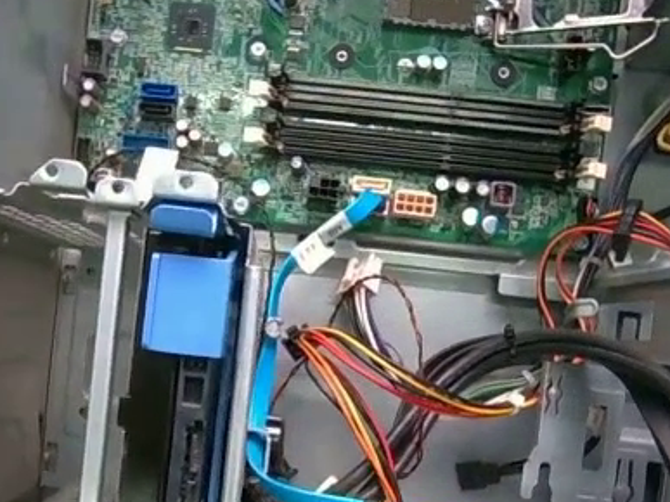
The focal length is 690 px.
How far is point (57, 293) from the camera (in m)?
0.333
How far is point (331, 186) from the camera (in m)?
0.307
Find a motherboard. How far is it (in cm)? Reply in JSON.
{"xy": [312, 57], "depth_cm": 31.7}
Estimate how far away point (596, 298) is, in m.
0.297
